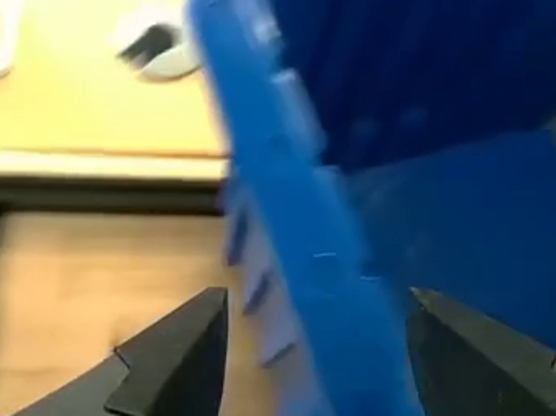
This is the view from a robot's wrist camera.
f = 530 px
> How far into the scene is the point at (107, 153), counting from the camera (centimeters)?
36.2
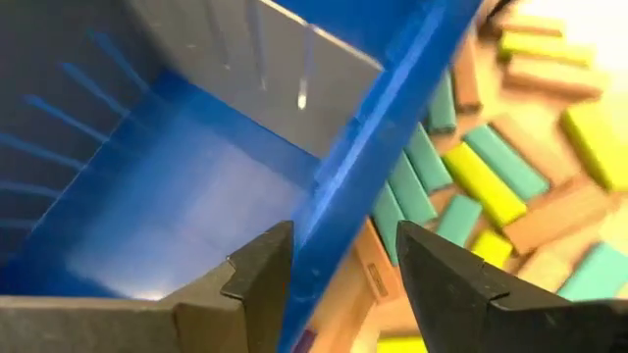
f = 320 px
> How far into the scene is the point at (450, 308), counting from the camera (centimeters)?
7.1
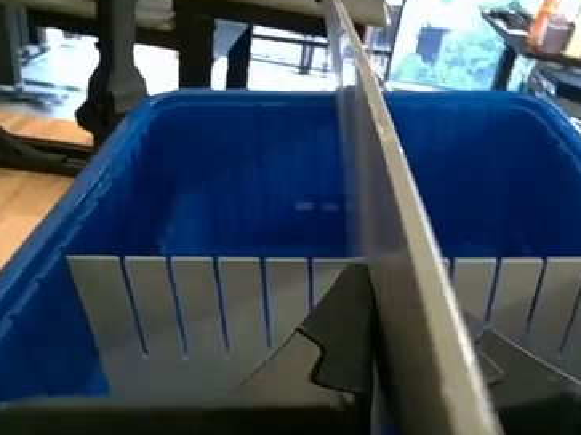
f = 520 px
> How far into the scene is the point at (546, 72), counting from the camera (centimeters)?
247.3
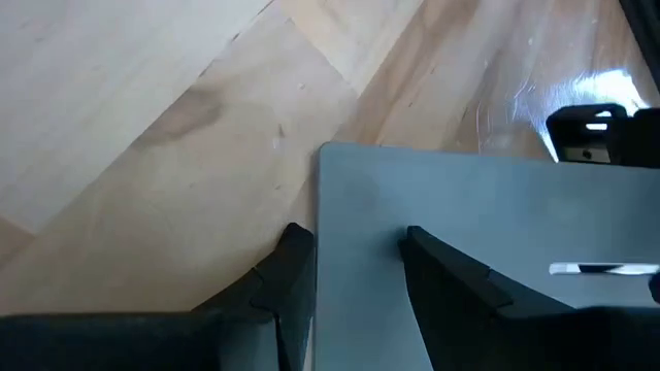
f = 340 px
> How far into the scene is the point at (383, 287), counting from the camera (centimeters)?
10.5
